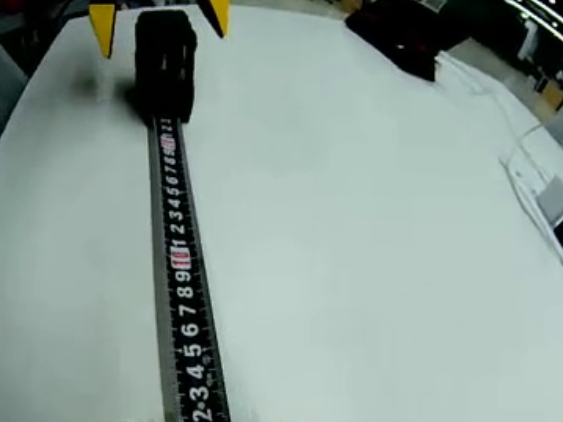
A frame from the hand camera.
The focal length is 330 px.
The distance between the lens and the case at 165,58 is 23.2 cm.
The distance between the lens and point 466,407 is 15.9 cm.
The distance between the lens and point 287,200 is 21.9 cm.
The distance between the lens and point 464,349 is 18.4 cm.
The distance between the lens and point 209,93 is 28.3 cm.
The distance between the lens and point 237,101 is 28.2 cm.
